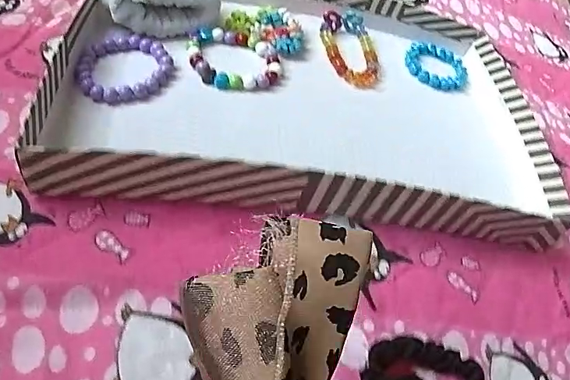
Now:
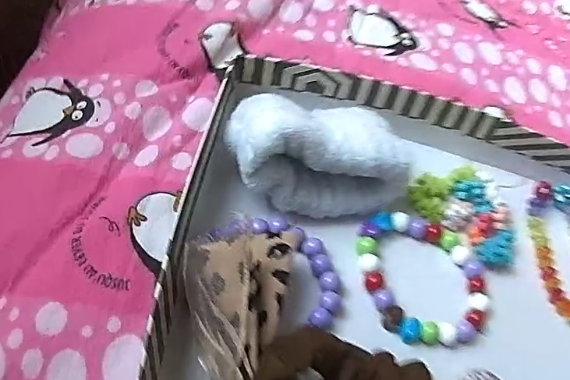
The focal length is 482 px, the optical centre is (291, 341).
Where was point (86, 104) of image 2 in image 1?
[14, 2]
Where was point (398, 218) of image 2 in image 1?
[215, 31]
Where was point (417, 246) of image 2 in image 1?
[230, 47]
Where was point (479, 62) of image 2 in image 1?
out of view
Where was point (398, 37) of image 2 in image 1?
out of view
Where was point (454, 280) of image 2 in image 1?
[256, 62]
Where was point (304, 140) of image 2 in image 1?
out of view
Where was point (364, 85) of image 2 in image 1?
out of view
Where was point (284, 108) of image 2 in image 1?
out of view
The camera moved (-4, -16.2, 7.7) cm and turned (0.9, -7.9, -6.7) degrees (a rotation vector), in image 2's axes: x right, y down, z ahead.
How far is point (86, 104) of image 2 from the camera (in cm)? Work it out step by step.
Match in image 1: (14, 2)
Lens distortion: too large to triangulate
Estimated depth ~ 21.8 cm
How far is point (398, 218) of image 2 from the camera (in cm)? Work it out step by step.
Match in image 1: (215, 31)
Lens distortion: too large to triangulate
Estimated depth ~ 22.3 cm
